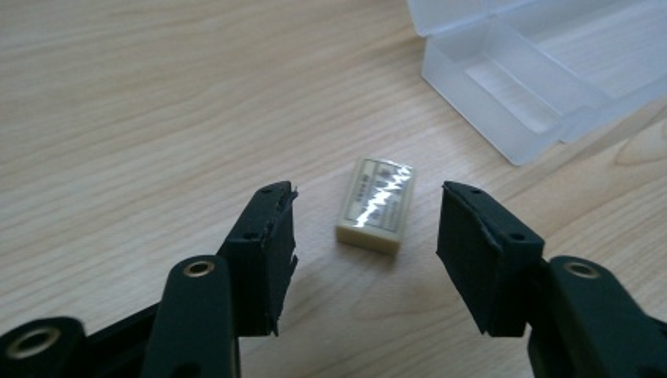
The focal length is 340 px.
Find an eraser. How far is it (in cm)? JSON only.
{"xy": [375, 207], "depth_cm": 11.7}
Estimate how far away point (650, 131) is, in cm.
15.2
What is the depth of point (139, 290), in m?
0.116
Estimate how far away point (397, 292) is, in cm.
11.5
